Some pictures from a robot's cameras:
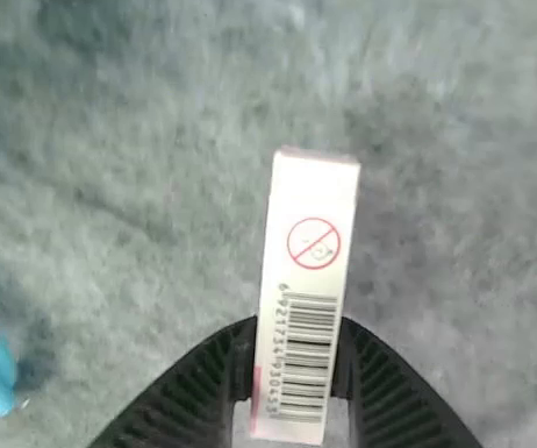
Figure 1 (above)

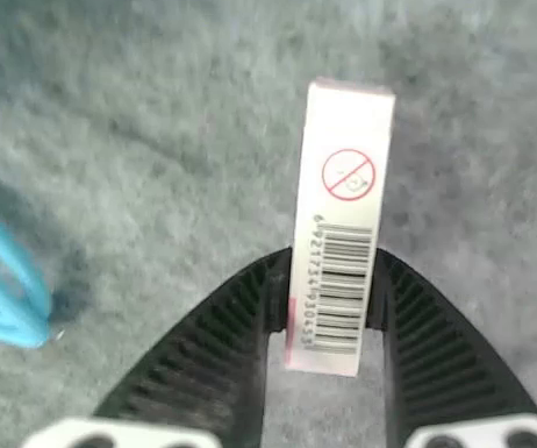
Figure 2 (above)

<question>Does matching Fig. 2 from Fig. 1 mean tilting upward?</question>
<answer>no</answer>
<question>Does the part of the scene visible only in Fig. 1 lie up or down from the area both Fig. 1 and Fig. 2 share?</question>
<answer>up</answer>
